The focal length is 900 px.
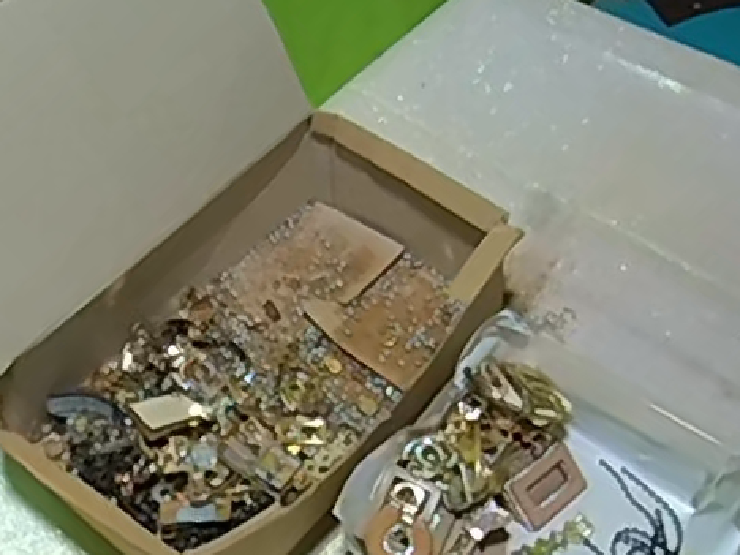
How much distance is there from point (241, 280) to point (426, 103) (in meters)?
0.258

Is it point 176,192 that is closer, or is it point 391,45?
point 176,192

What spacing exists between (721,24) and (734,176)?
404 mm

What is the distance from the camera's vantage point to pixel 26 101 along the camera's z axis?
1.848ft

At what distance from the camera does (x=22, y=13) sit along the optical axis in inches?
21.60

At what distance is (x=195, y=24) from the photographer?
0.624 m

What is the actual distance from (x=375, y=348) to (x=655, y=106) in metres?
0.363

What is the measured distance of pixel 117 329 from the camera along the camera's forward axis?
0.657 m

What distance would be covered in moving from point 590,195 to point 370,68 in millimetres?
257

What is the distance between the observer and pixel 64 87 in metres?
0.579

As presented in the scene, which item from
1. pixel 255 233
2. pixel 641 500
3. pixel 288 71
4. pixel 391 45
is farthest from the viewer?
pixel 391 45

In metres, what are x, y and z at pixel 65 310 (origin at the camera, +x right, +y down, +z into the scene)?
(-0.202, 0.022, 0.597)

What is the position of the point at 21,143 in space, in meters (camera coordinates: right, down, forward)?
(-0.223, -0.086, 0.566)

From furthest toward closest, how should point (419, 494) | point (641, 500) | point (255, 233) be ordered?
point (255, 233) → point (641, 500) → point (419, 494)

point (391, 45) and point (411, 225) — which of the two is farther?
point (391, 45)

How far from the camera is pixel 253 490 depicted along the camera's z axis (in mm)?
576

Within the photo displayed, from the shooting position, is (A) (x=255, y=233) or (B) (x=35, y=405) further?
(A) (x=255, y=233)

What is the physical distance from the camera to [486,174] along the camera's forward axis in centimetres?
82.3

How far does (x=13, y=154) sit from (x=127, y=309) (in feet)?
0.460

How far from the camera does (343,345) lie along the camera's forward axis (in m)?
0.684

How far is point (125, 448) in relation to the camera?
60.9 cm

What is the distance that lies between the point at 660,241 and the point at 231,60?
14.79 inches

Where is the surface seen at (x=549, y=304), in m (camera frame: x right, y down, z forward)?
(0.140, 0.020, 0.713)
